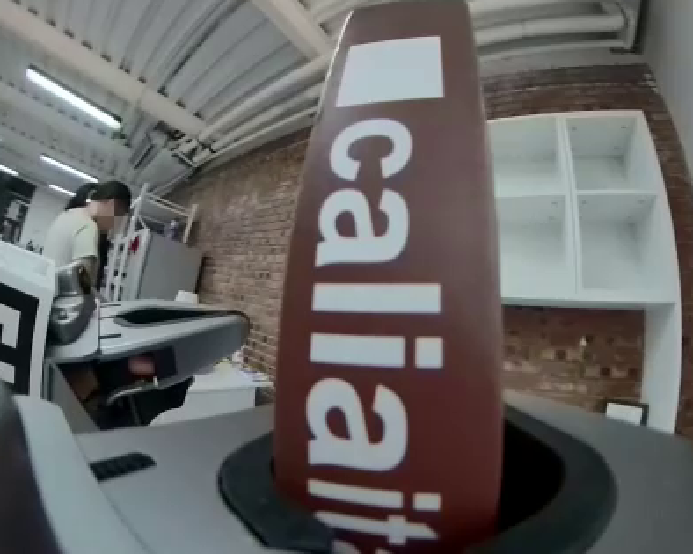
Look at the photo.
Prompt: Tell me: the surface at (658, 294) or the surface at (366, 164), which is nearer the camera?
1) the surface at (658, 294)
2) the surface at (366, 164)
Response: 2

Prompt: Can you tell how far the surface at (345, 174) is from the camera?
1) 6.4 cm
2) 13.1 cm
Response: 1

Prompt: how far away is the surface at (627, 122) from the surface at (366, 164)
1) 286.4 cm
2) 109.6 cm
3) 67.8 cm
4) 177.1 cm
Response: 2

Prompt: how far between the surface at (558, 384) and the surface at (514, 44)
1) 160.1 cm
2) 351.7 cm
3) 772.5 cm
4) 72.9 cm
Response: 1

